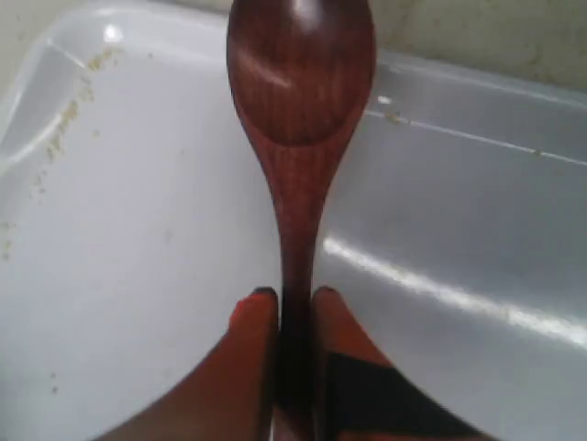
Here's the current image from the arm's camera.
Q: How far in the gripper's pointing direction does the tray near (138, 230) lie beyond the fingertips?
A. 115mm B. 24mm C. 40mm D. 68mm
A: C
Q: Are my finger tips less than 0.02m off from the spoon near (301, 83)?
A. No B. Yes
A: A
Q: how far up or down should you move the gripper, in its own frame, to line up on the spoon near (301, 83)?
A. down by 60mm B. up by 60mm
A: B
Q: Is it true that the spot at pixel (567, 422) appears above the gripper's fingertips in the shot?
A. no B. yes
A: A
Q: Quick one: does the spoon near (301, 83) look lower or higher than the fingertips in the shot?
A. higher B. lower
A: A
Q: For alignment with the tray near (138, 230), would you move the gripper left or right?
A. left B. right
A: A
